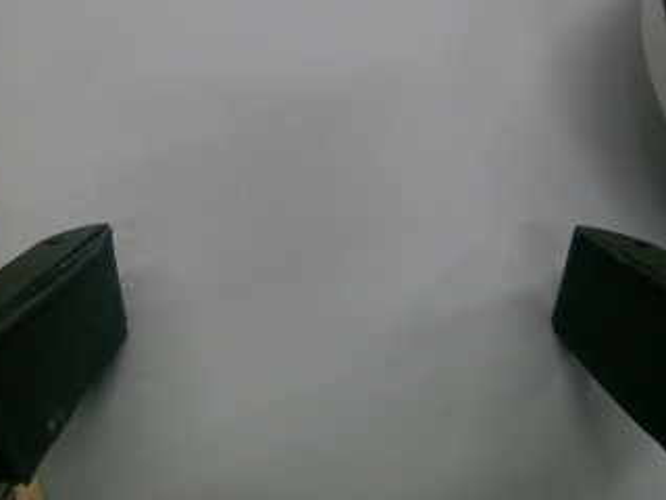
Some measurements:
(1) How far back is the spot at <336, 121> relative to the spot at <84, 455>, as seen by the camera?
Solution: Roughly 3.0 centimeters.
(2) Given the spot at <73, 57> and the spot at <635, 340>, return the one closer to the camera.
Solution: The closer one is the spot at <635, 340>.
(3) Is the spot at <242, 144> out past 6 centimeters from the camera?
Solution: yes
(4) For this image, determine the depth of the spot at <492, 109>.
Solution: Depth: 12.7 centimeters.
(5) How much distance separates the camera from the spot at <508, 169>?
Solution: The spot at <508, 169> sits about 12.1 centimeters away.
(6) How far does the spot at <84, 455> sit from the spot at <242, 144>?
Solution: About 8.2 centimeters.
